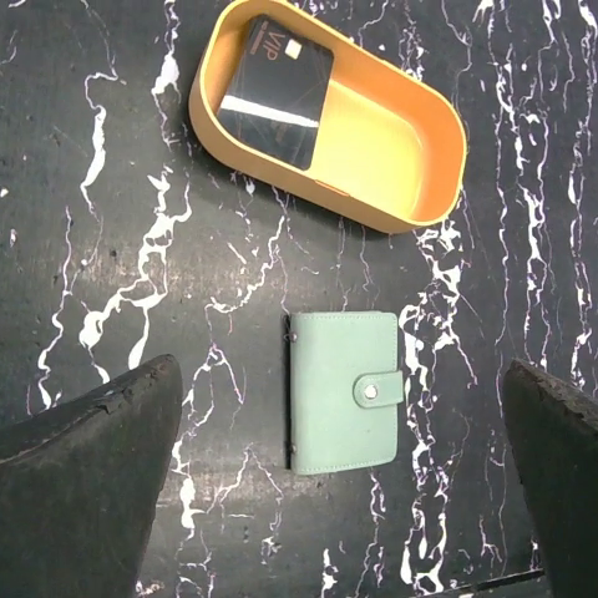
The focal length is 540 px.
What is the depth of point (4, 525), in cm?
7.1
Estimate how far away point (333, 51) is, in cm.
35.7
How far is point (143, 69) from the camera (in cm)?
32.6
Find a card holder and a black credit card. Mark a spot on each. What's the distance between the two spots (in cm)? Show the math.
Card holder: pixel (345, 376), depth ≈ 35.8 cm
Black credit card: pixel (268, 112), depth ≈ 33.3 cm
Difference across the image ≈ 17.3 cm
Depth difference = 35.8 − 33.3 = 2.5 cm
Total distance = √(difference across the image² + depth difference²) = √(17.3² + 2.5²) = 17.5 cm
